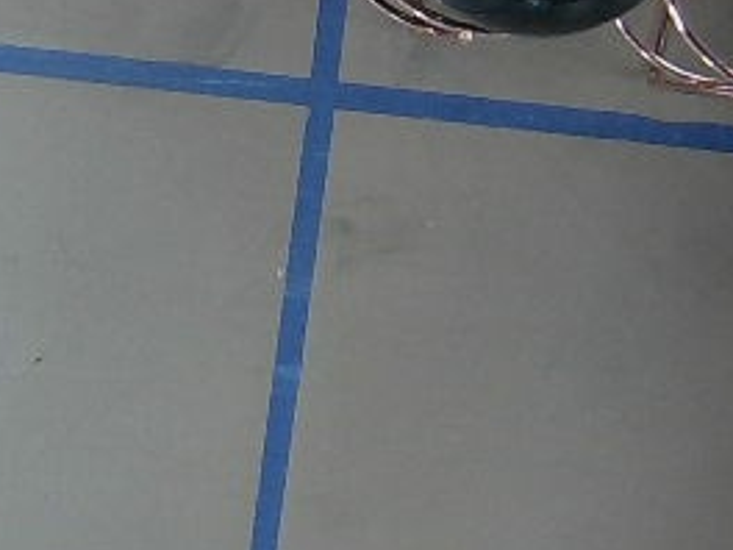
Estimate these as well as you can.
Question: How much distance separates the camera from the surface at <590, 354>?
a: 11.9 inches
b: 19.3 inches
Answer: b: 19.3 inches

Question: What is the Euclidean distance between the surface at <62, 215> and the surface at <676, 370>?
a: 14.6 inches
b: 9.2 inches
c: 23.2 inches
d: 5.8 inches
Answer: b: 9.2 inches

Question: what is distance between the surface at <204, 134> and the surface at <664, 406>
a: 7.8 inches
b: 5.3 inches
Answer: a: 7.8 inches

